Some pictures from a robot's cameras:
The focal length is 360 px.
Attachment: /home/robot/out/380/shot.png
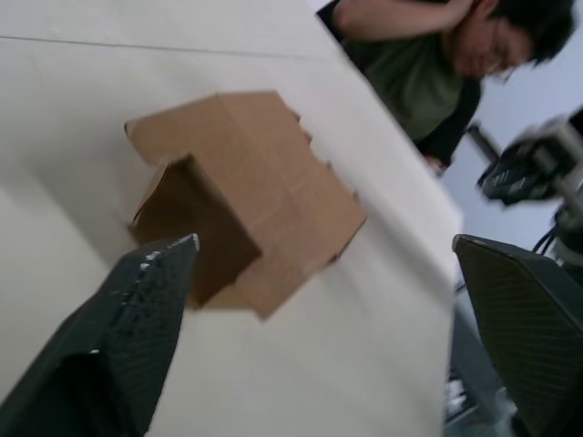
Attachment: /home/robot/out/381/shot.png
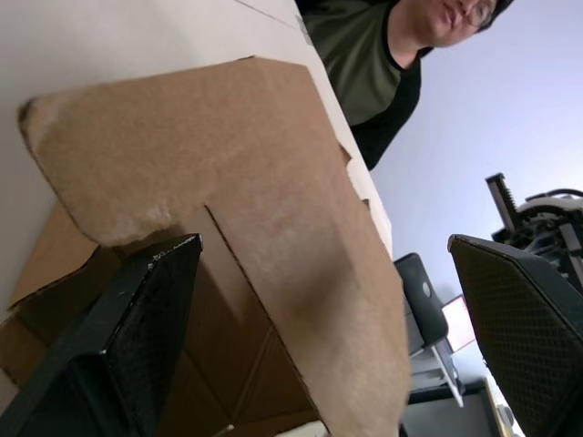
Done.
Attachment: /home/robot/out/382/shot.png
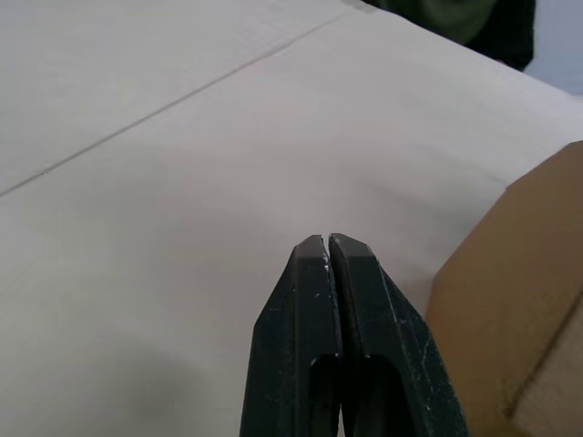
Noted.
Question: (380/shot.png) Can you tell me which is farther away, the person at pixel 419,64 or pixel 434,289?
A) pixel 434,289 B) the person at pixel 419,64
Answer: B

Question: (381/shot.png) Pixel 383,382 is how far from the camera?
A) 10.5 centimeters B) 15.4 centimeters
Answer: A

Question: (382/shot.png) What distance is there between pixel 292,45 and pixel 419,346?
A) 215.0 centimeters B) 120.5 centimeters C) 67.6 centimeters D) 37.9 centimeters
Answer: D

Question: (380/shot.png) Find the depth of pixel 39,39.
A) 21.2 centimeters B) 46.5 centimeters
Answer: A

